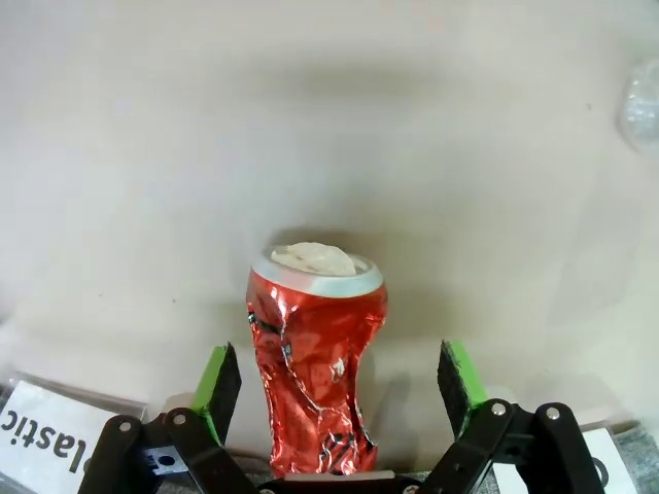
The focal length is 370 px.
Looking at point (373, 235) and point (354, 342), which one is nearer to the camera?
point (354, 342)

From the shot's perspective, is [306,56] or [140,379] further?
[140,379]

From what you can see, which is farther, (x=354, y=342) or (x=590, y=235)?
(x=590, y=235)

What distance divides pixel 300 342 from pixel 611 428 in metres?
0.27

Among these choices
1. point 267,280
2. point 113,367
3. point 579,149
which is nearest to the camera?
point 267,280

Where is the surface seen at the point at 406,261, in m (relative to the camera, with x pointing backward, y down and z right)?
(-0.172, 0.004, 0.036)

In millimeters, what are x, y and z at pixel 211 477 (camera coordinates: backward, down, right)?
(-72, 51, -27)

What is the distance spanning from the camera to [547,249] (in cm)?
17.0

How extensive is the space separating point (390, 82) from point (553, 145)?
0.09 meters

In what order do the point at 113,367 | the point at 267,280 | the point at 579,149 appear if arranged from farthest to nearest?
the point at 113,367, the point at 579,149, the point at 267,280

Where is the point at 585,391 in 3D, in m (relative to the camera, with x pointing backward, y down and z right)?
(-0.199, 0.093, 0.174)

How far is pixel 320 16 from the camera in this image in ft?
0.46

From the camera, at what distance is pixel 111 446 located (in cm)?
7.8

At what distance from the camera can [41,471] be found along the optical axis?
14.8cm

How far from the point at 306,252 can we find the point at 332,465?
100 mm

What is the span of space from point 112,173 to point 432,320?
0.18 m

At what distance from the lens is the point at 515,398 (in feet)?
0.64

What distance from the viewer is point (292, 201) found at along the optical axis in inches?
6.45

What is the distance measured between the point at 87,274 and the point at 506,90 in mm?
233

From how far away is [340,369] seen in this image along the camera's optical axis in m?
0.14

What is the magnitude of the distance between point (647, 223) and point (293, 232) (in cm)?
20.7

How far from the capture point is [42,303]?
179 mm

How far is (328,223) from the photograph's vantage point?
0.17 metres
